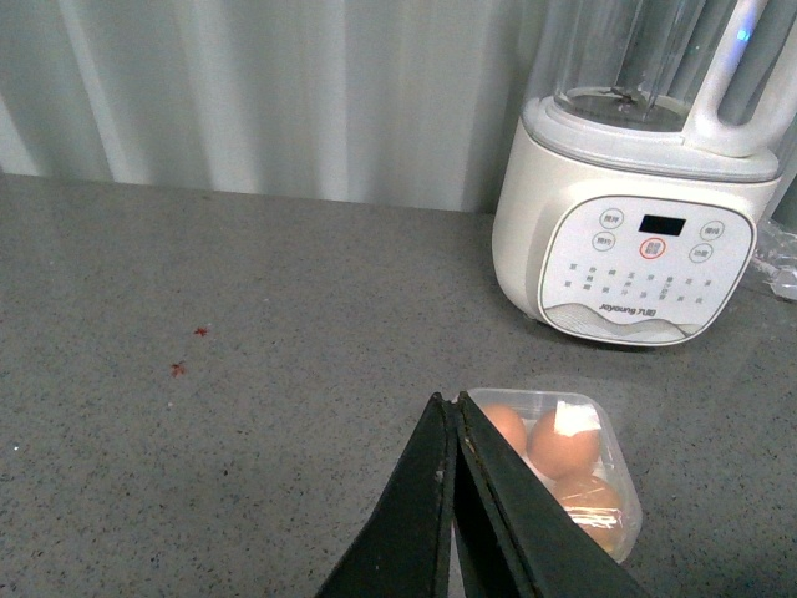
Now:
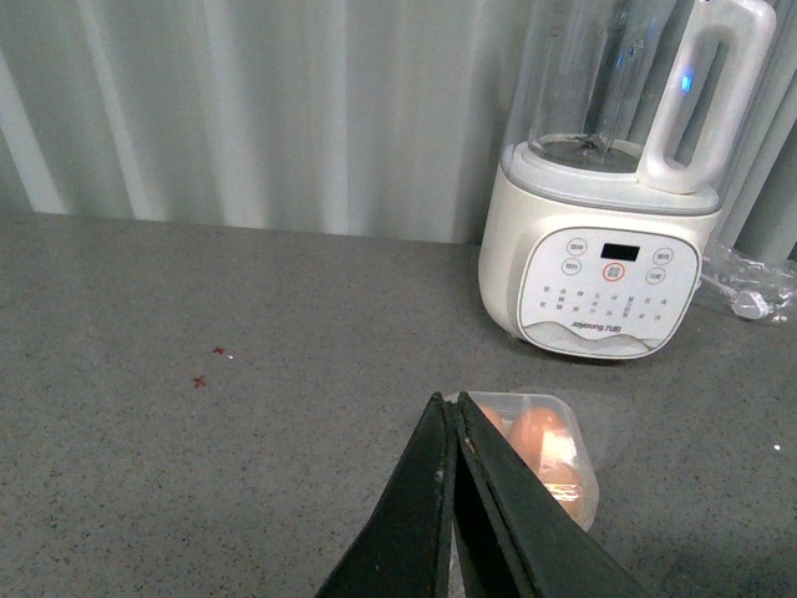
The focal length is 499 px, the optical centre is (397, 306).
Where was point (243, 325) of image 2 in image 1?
[229, 303]
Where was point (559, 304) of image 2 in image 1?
[587, 284]
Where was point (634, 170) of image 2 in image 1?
[680, 129]
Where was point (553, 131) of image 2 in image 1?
[584, 83]
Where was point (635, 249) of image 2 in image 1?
[680, 222]
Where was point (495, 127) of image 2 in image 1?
[512, 81]
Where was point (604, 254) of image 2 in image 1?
[643, 228]
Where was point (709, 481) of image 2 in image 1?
[756, 490]
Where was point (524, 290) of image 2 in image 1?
[548, 268]
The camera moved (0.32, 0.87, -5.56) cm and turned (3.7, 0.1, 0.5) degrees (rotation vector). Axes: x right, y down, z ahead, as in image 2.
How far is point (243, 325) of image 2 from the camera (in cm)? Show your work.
In image 1: (229, 303)
Lens distortion: small
With the camera's turn undone = (229, 303) rotated by (-3.7, -0.1, -0.5) degrees = (228, 337)
Disparity in x = 228 - 243 = -15 px
Pixels from centre = 228 - 397 = -169 px
Depth = (focal length · move right - pixels from centre · move ahead) / disparity = (499 · 0.32 - (-169) · (-5.56)) / (-15) = (159.68 - 939.64) / (-15) = -779.96 / (-15) = 52.0 cm
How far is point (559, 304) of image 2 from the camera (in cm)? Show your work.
In image 1: (587, 284)
Lens distortion: small
With the camera's turn undone = (587, 284) rotated by (-3.7, -0.1, -0.5) degrees = (586, 315)
Disparity in x = 586 - 559 = 27 px
Pixels from centre = 586 - 397 = 189 px
Depth = (focal length · move right - pixels from centre · move ahead) / disparity = (499 · 0.32 - 189 · (-5.56)) / 27 = (159.68 - (-1050.84)) / 27 = 1210.52 / 27 = 44.8 cm
